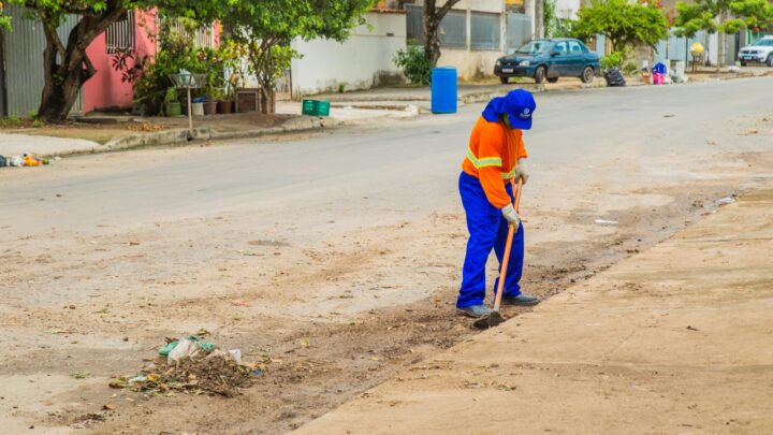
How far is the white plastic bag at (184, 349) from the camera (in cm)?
682.8
